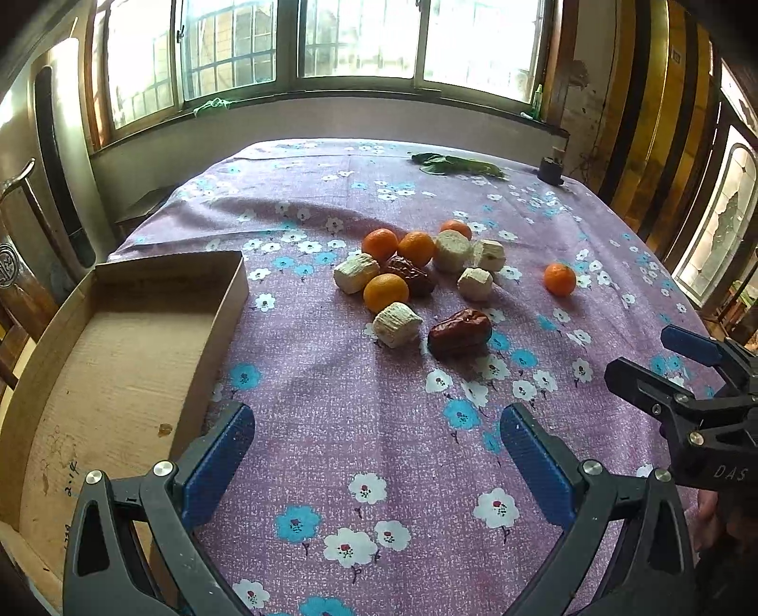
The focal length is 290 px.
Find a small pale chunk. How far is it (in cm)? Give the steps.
Pixel: (354, 272)
Endpoints: (339, 287), (371, 256)
Apparent size = sqrt((371 - 339)^2 + (287 - 256)^2) = 45 px
Physical size: about 3.8 cm
Depth = focal length * physical size / apparent size = 290 * 3.8 / 45 = 24.5 cm
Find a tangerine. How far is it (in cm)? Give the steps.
Pixel: (385, 289)
Endpoints: (364, 299), (406, 283)
Apparent size = sqrt((406 - 364)^2 + (299 - 283)^2) = 45 px
Physical size: about 3.4 cm
Depth = focal length * physical size / apparent size = 290 * 3.4 / 45 = 21.9 cm
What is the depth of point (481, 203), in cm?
39.9
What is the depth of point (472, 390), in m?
0.186
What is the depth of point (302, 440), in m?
0.157
